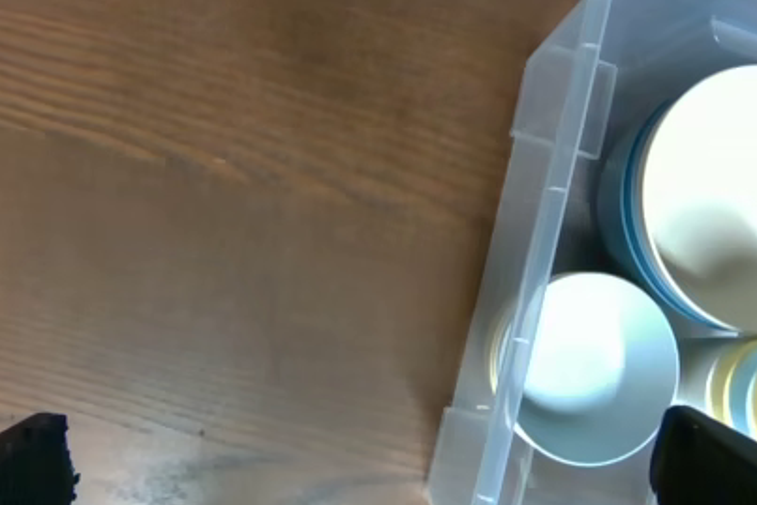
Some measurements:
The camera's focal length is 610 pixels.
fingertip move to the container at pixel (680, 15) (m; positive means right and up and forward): [+0.214, +0.023, +0.338]
